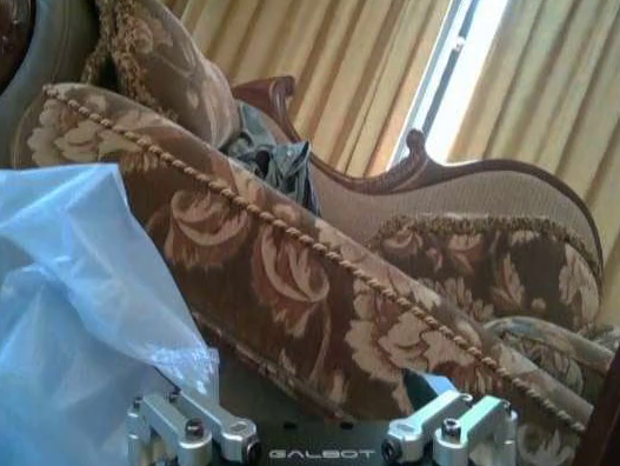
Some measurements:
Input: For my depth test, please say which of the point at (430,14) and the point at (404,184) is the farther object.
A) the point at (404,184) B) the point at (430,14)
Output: B
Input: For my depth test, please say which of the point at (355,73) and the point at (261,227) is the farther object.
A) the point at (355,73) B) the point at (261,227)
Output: A
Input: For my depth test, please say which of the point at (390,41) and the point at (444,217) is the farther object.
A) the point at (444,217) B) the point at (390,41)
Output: B
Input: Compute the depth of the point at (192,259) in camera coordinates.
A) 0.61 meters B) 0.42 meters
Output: A
